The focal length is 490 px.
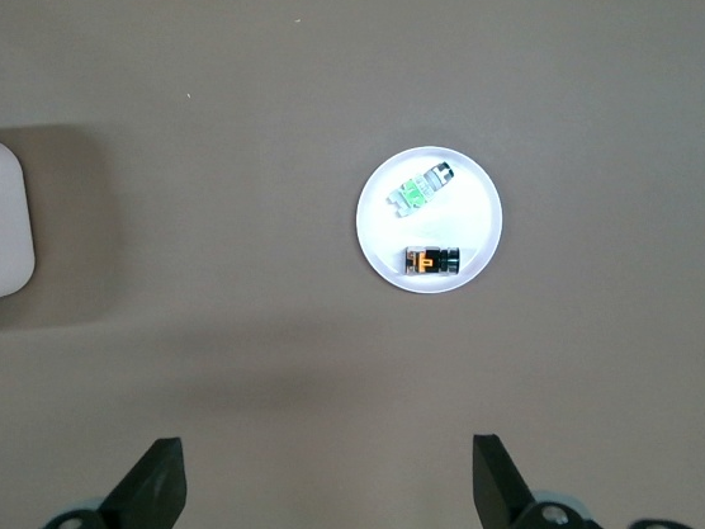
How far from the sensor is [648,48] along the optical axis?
2.016 ft

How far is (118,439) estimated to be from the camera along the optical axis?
0.658m

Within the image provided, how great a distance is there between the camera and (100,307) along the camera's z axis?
64.5 centimetres

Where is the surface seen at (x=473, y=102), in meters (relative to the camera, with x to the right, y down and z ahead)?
(0.154, -0.207, 0.622)

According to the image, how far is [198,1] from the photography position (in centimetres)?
61.5

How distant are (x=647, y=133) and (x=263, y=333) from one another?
1.841 feet

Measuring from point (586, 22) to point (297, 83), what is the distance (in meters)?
0.374

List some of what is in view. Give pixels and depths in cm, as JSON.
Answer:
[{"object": "green-and-white component", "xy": [417, 188], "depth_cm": 60.3}, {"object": "orange switch", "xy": [433, 260], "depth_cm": 60.5}, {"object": "white plate", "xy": [375, 222], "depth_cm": 63.1}]

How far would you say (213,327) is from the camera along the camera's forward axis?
25.44 inches

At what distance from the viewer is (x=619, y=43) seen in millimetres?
614

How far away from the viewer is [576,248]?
24.97 inches

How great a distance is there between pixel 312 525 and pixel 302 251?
37.4 centimetres

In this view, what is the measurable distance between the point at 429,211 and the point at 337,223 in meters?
0.119

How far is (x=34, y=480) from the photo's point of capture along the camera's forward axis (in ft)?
2.177

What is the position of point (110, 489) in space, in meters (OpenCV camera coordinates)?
(-0.327, 0.305, 0.663)
